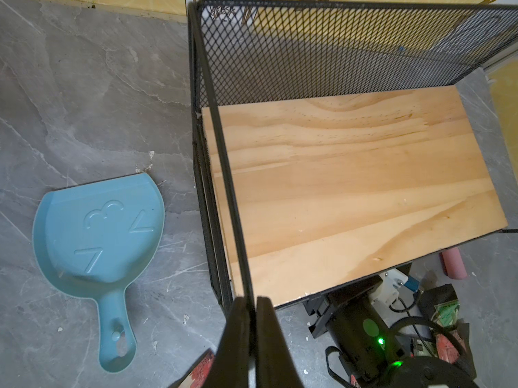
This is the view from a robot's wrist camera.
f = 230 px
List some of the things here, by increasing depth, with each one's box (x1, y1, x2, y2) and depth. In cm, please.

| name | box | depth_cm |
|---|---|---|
| light wooden board | [202, 86, 507, 305] | 19.2 |
| blue plastic dustpan | [33, 173, 164, 373] | 28.6 |
| pink cylinder | [441, 247, 468, 280] | 38.9 |

